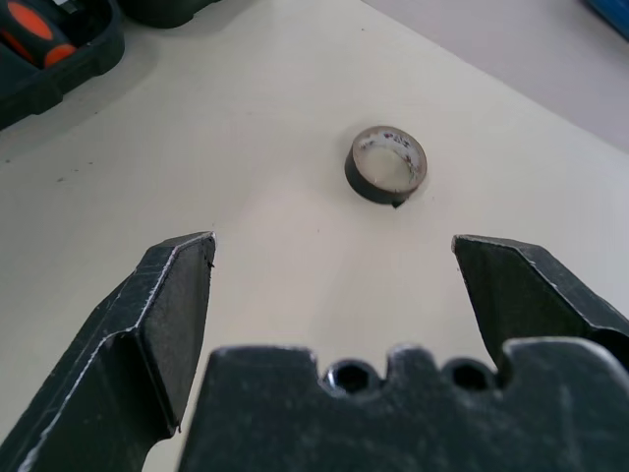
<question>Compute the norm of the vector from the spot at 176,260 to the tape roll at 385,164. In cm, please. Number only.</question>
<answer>21.6</answer>
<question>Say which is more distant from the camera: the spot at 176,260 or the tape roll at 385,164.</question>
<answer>tape roll at 385,164</answer>
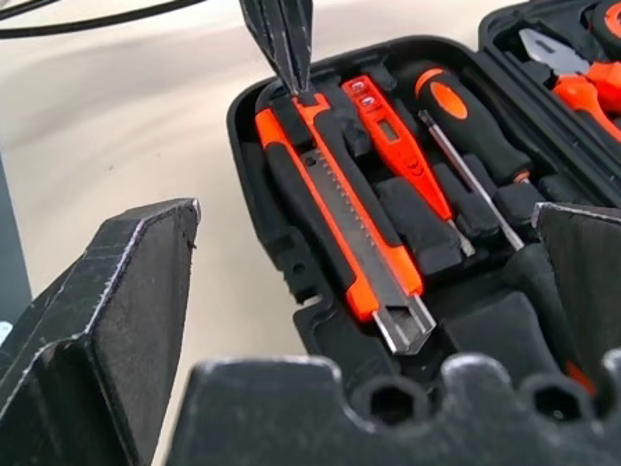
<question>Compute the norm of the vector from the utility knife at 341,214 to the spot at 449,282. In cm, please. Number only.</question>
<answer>5.2</answer>
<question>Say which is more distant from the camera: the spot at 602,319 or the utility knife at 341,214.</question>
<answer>utility knife at 341,214</answer>
